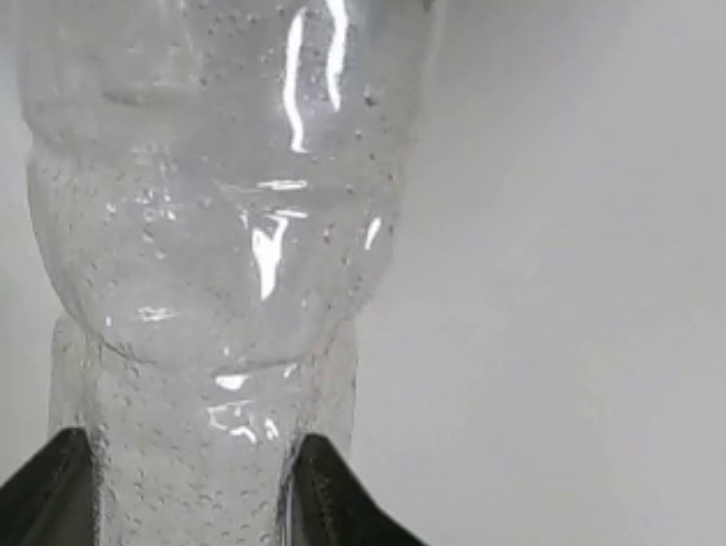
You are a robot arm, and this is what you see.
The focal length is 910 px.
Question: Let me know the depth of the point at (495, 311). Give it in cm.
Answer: Looks like 39.2 cm.

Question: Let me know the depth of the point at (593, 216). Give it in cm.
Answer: Looks like 41.8 cm.

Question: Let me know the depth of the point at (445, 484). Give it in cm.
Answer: Looks like 40.0 cm.

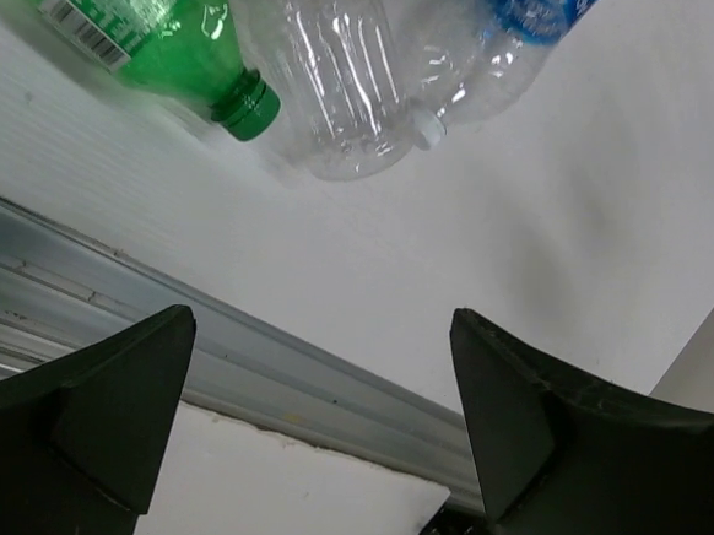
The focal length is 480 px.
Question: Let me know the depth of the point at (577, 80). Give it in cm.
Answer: Looks like 38.9 cm.

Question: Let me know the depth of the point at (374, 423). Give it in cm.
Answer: Looks like 43.7 cm.

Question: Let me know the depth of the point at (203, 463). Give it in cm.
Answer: Looks like 34.3 cm.

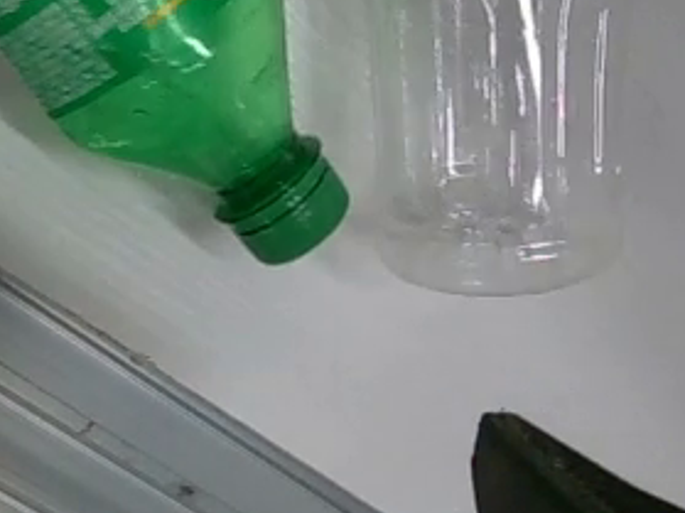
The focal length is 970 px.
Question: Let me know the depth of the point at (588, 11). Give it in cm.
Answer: Looks like 28.7 cm.

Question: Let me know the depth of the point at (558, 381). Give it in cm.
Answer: Looks like 33.1 cm.

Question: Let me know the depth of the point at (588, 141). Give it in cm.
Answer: Looks like 30.2 cm.

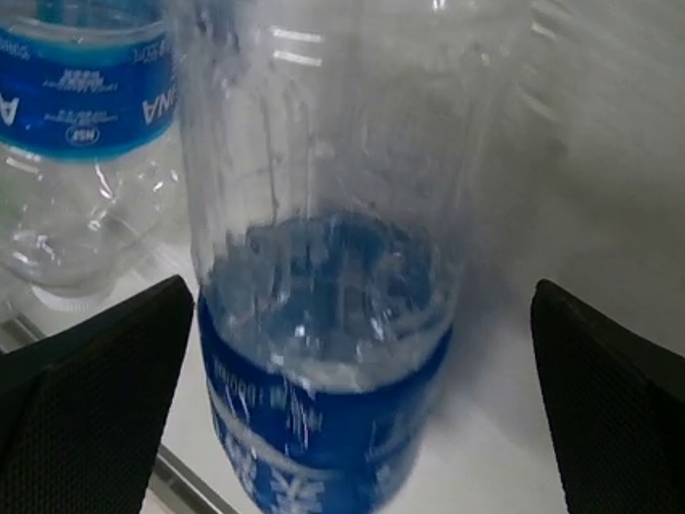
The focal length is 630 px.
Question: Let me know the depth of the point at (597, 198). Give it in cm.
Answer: Looks like 13.2 cm.

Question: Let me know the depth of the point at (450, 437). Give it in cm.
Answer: Looks like 21.1 cm.

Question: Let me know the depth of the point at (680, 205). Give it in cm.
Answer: Looks like 12.2 cm.

